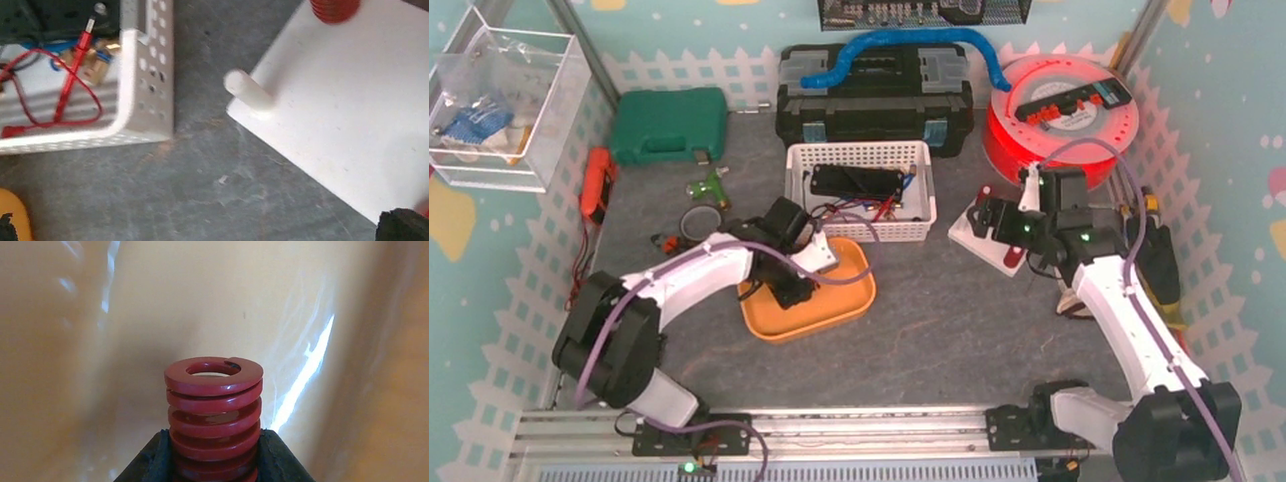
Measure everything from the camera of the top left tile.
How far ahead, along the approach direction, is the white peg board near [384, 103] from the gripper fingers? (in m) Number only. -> 0.133
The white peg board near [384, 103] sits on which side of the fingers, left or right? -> right
